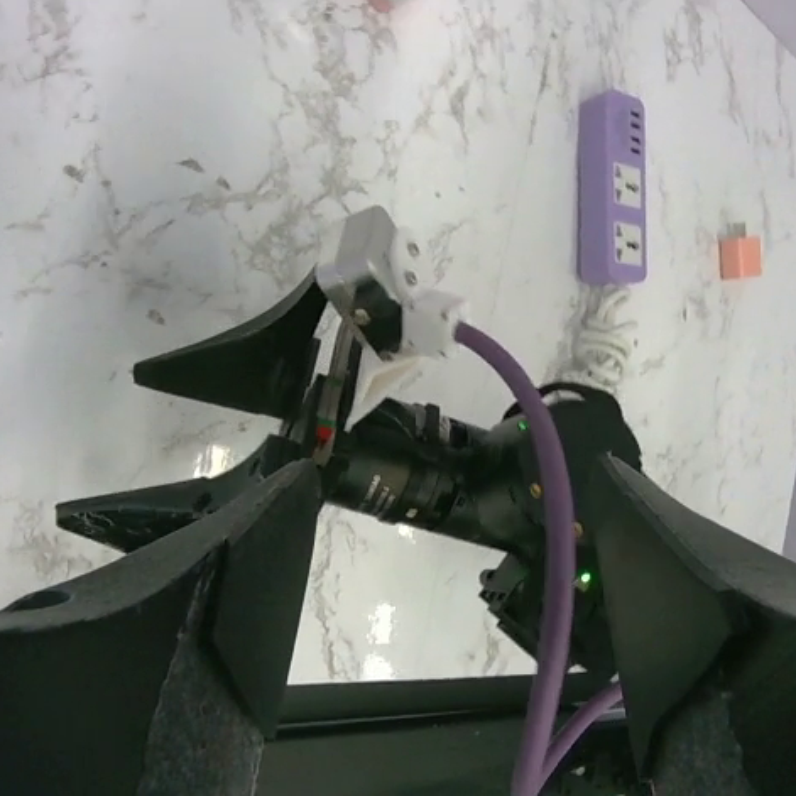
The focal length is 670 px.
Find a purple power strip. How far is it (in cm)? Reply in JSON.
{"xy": [612, 115], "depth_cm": 54.3}
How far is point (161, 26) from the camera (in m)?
0.372
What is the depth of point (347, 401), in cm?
26.7
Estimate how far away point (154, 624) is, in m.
0.071
